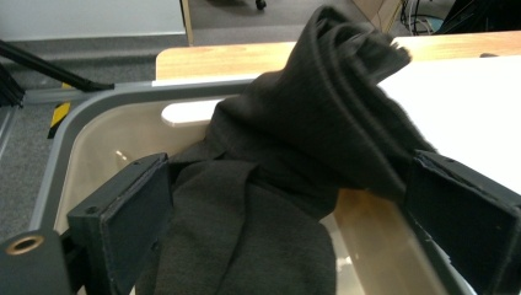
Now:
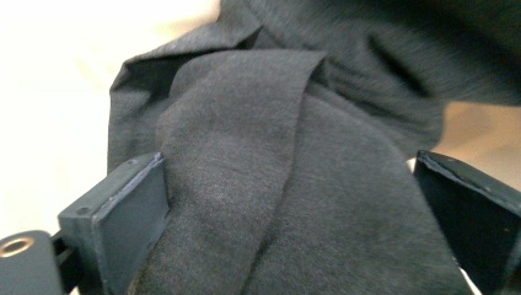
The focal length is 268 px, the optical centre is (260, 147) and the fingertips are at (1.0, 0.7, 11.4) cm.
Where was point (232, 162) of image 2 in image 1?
[215, 217]
